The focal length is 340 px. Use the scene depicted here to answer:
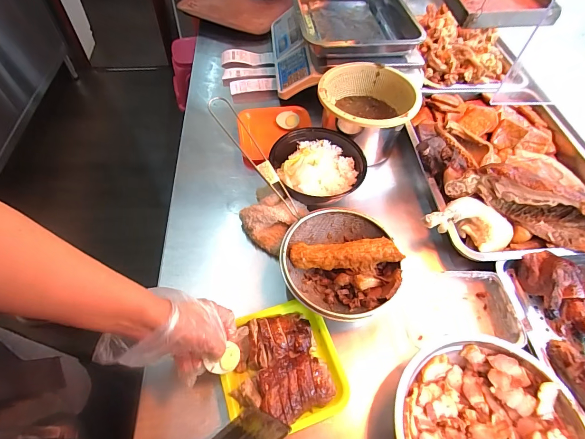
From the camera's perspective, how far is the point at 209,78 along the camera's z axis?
0.860 m

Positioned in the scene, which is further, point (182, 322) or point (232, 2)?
point (232, 2)

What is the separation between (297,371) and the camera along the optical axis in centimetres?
43.0

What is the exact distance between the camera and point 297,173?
59.4 centimetres

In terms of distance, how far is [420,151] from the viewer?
0.624 metres

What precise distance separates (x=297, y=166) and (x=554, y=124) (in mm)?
613

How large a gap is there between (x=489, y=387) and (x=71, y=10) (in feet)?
9.160

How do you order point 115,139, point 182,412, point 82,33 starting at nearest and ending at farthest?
point 182,412
point 115,139
point 82,33

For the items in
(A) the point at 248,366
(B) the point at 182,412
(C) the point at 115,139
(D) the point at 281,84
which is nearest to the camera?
(A) the point at 248,366

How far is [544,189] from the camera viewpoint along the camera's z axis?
0.525 meters

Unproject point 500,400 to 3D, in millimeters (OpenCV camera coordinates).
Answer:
(260, 226, 422)

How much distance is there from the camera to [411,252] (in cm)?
61.0

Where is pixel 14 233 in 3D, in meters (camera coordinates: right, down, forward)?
(-0.235, 0.011, 0.286)

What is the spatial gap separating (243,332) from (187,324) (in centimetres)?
10.3

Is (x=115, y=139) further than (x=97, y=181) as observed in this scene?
Yes

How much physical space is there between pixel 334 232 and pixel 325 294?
110 millimetres

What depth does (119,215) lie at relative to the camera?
160.2 centimetres

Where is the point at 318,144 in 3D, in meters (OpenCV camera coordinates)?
(0.050, -0.144, 0.651)

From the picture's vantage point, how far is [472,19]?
0.423 m

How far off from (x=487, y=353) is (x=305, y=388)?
0.242 m

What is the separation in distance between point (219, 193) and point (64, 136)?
1893 millimetres

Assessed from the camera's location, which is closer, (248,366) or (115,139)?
(248,366)

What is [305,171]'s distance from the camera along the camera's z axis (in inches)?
23.32
